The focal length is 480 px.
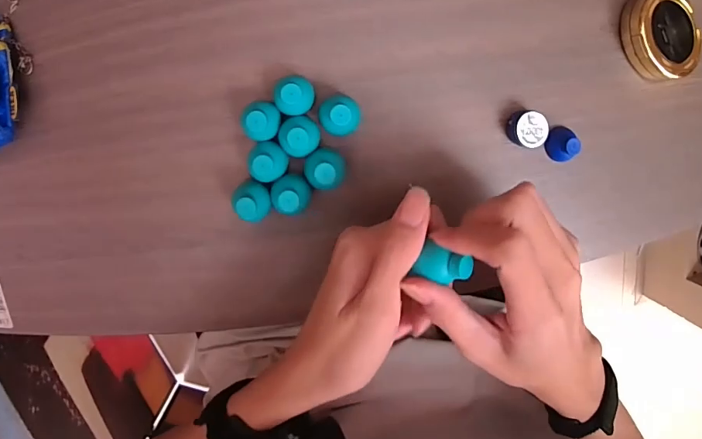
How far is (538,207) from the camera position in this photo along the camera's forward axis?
221 millimetres

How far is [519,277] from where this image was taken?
8.22 inches

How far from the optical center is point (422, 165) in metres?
0.33

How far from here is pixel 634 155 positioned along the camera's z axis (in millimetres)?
335

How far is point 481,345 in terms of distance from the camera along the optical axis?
0.25 meters

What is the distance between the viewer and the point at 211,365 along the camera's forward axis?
47.3cm

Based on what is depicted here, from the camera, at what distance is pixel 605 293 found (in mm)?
1128

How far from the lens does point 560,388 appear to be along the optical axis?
268mm

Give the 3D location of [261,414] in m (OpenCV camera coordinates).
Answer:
(-0.051, 0.120, 0.267)

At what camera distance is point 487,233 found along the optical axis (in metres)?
0.21

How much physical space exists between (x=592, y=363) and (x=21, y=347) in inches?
30.15

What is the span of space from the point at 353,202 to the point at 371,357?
12.4 centimetres

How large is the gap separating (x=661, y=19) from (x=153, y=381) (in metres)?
1.08

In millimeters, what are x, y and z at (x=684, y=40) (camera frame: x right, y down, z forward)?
(267, -125, 288)

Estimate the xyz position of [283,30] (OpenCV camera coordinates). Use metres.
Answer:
(-0.045, -0.126, 0.298)

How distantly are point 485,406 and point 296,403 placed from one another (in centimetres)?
21.7
